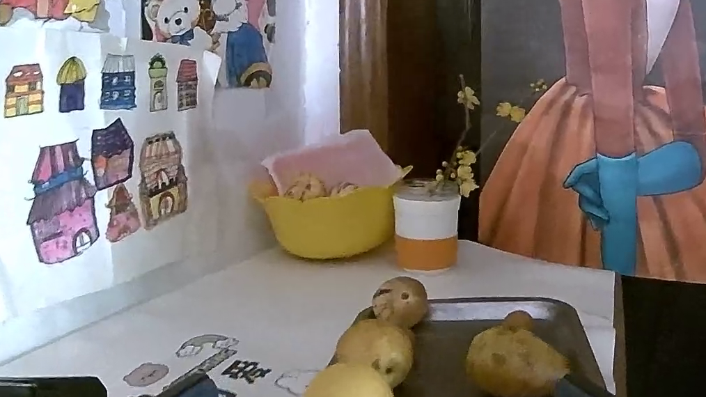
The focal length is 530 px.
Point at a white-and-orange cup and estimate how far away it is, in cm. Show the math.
Location: (428, 208)
Opposite edges: (394, 224), (457, 229)
Size in the image = √((457 − 394)² + (229 − 224)²) = 63 px
Physical size ≈ 7.6 cm
Distance from the camera = focal length × physical size ÷ size in the image = 530 × 7.6 ÷ 63 = 63.9 cm
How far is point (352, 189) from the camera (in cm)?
63.5
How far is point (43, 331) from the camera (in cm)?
42.1
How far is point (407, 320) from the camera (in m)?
0.470
